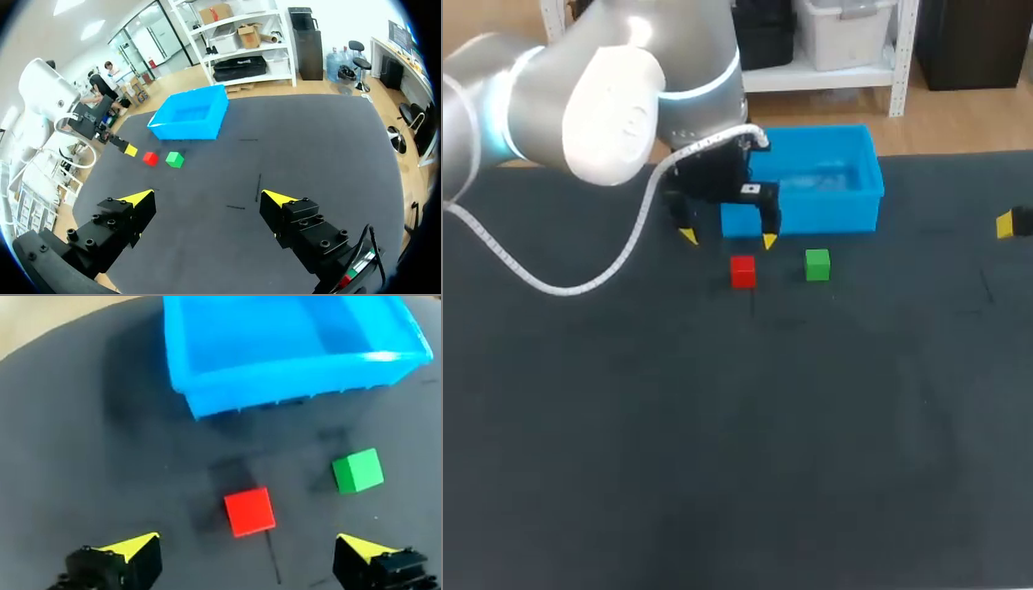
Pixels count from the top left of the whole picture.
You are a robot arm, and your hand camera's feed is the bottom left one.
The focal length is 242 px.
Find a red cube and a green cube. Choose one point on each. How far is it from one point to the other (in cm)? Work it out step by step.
Red cube: pixel (248, 511), depth ≈ 16.3 cm
Green cube: pixel (359, 470), depth ≈ 17.4 cm
Gap across the image ≈ 9.1 cm
Depth gap = 17.4 - 16.3 = 1.1 cm
Total distance = √(gap across the image² + depth gap²) = √(9.1² + 1.1²) = 9.2 cm
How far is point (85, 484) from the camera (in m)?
0.178
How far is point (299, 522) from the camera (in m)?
0.189
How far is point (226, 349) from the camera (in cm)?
21.7
